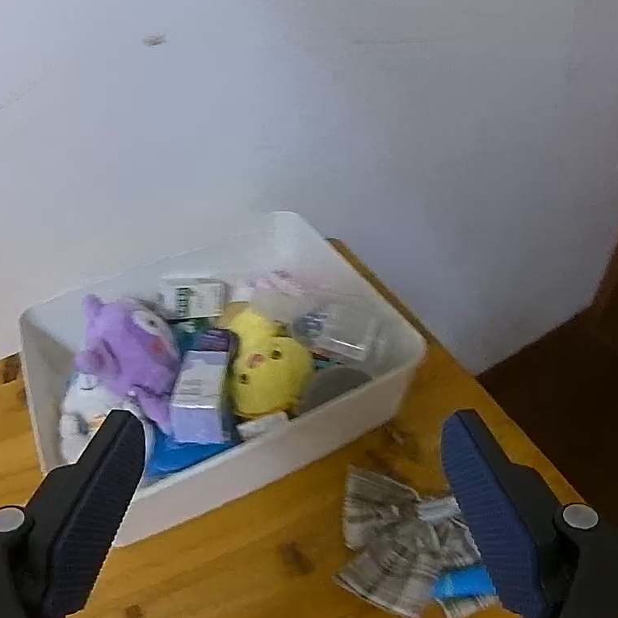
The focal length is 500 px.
* **distance from camera to the white bin located at [271, 241]:** 50 centimetres
* **the yellow plush located at [271, 366] distance to camera:** 41 centimetres
* **est. distance the white bin located at [271, 241] to the purple plush located at [132, 351]:** 19 centimetres
* **the yellow plush located at [271, 366] width estimate:** 7 centimetres
* **measured depth of the purple plush located at [132, 351]:** 38 centimetres
